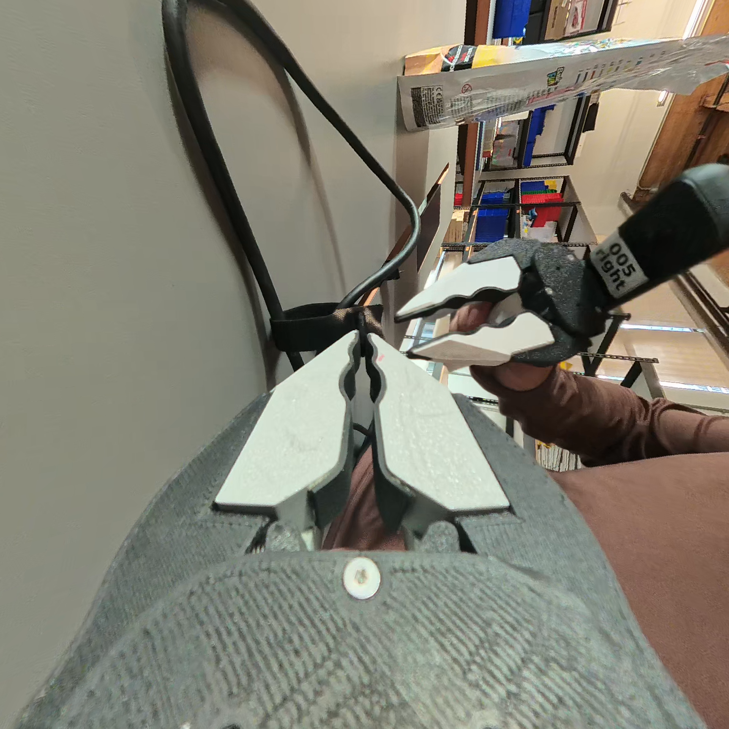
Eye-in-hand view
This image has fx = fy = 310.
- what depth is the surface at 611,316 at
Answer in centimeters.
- 217.7 cm
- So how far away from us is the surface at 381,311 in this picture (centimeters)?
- 18.0 cm
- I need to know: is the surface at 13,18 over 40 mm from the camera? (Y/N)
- Y
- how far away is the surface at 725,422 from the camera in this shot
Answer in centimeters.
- 33.6 cm
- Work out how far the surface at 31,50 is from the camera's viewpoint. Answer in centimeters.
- 8.1 cm
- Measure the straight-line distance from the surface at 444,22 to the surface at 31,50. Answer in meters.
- 0.682 m
